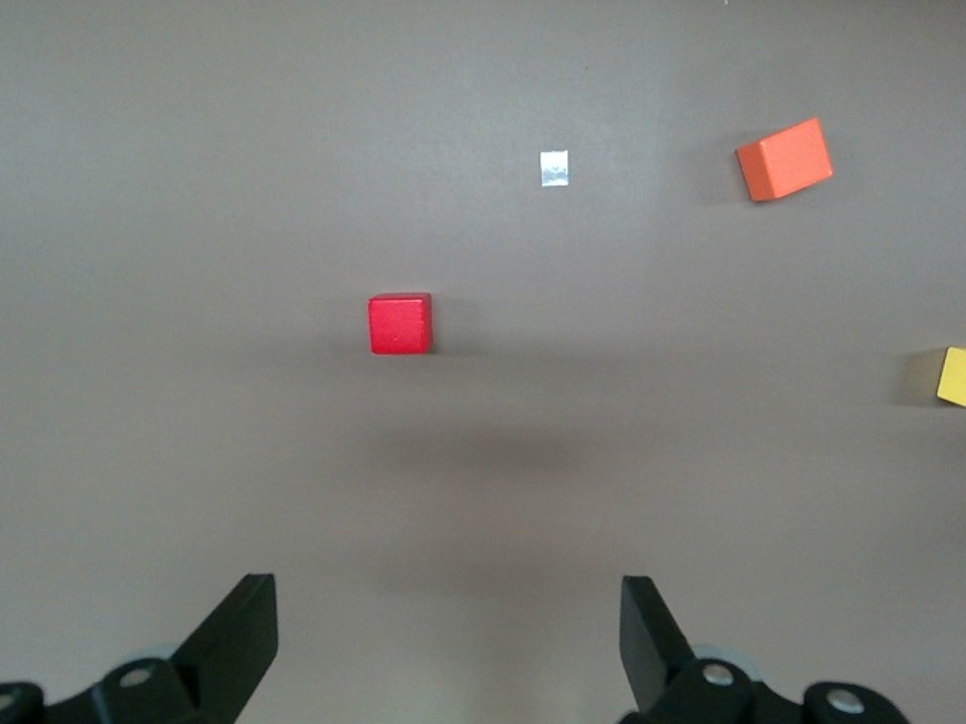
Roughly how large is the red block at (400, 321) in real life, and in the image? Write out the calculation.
Actual size ≈ 5.2 cm
Opposite edges: (400, 293), (400, 353)
Size in the image = 353 - 293 = 60 px
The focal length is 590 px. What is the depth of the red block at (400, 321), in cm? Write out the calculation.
Distance from the camera = focal length × actual size / size in the image = 590 × 5.2 / 60 = 51.1 cm
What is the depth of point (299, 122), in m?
0.51
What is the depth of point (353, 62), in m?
0.50
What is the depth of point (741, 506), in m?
0.59
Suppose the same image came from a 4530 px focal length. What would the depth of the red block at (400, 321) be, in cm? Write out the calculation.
Distance from the camera = focal length × actual size / size in the image = 4530 × 5.2 / 60 = 392.6 cm
